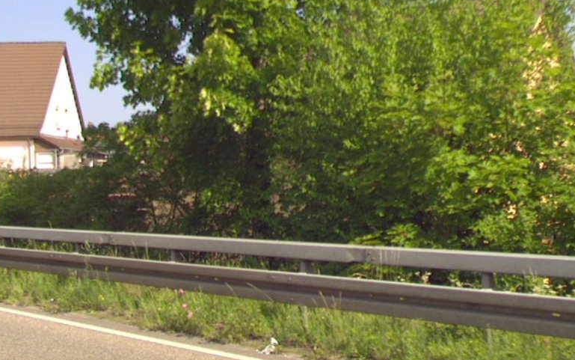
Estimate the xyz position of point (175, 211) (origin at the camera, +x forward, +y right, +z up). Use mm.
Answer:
(12541, -1888, -508)

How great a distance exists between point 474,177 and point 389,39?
2.74 meters

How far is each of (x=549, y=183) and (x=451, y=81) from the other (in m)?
2.01

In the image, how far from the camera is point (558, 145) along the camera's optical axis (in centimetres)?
816

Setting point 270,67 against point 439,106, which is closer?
point 439,106

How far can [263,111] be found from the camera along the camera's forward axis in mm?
9746

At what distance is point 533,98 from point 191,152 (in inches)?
192

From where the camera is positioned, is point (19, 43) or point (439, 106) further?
point (19, 43)

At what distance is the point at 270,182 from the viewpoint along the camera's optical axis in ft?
39.6

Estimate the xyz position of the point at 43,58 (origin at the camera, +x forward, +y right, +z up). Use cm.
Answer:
(4812, -1575, 762)

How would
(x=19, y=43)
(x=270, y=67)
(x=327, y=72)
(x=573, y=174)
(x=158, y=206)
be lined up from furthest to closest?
(x=19, y=43), (x=158, y=206), (x=270, y=67), (x=327, y=72), (x=573, y=174)

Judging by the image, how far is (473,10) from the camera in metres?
8.78

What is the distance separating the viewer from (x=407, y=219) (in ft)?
30.6

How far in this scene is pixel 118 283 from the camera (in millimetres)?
9473

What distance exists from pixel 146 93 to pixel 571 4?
19.3 ft

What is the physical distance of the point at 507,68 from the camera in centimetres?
950

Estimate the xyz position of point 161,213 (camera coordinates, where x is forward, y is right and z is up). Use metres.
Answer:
(13.96, -2.35, -0.61)

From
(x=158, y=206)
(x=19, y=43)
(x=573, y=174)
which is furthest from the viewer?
(x=19, y=43)

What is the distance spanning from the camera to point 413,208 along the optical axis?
8.50 metres

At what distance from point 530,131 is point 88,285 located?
233 inches

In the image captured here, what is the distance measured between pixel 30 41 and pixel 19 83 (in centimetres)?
416

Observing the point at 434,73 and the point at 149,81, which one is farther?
the point at 149,81

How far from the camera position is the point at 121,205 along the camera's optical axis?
1422 centimetres
